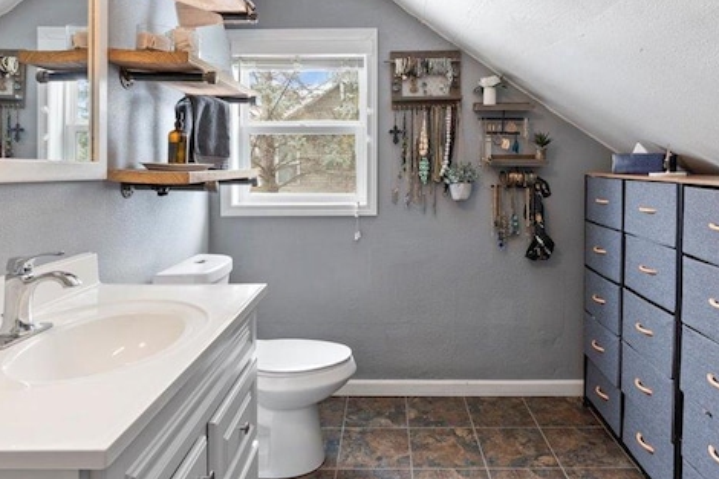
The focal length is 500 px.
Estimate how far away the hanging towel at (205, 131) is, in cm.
211.1
